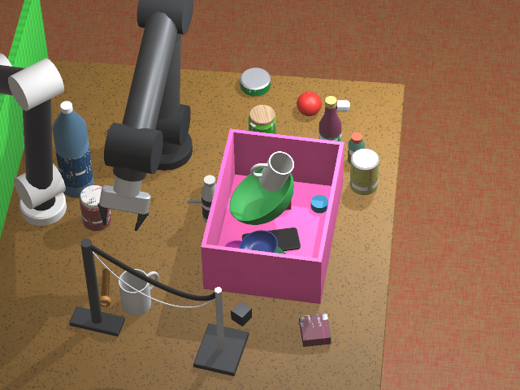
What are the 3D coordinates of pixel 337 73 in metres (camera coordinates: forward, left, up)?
(5.996, -0.262, 0.410)

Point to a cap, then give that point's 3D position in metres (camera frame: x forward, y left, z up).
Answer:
(319,204), at (4.653, -0.156, -0.024)

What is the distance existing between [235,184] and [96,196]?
0.390 m

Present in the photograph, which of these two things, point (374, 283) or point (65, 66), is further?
point (65, 66)

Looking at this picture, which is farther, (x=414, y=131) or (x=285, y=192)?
(x=414, y=131)

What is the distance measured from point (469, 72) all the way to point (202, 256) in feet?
6.176

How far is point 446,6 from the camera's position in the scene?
6.198 meters

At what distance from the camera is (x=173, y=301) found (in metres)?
4.485

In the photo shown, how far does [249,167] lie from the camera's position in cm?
472.2

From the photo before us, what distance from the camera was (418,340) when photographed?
527.4cm

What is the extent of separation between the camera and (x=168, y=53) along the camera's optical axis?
14.565ft

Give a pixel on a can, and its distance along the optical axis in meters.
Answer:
(255, 82), 4.928 meters

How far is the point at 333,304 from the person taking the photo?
4.471 m

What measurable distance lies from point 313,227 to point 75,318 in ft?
2.191

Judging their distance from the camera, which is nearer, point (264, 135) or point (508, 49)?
point (264, 135)

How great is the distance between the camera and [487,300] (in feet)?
17.612

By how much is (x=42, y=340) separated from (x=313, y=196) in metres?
0.821

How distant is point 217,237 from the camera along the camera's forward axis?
14.986 feet

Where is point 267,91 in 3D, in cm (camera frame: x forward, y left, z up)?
(494.6, -2.1, 28.8)
